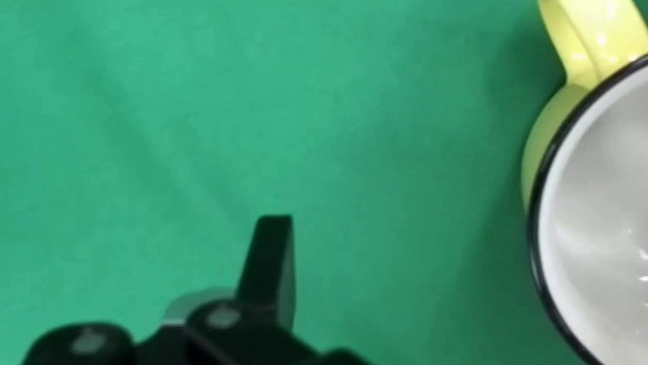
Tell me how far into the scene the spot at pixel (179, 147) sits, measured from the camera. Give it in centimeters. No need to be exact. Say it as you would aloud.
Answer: Twenty-nine centimetres.
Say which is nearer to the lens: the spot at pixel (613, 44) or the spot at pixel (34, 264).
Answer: The spot at pixel (613, 44).
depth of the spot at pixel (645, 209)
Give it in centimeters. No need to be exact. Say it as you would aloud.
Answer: Twenty-six centimetres.
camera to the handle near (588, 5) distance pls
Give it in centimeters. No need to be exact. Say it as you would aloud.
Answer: Nineteen centimetres.
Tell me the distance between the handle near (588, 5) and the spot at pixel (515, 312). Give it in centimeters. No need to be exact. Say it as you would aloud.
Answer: Thirteen centimetres.
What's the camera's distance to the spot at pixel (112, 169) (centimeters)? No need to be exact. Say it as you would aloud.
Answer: Thirty centimetres.
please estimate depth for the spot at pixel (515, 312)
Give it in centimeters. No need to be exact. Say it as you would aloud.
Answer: Twenty-eight centimetres.
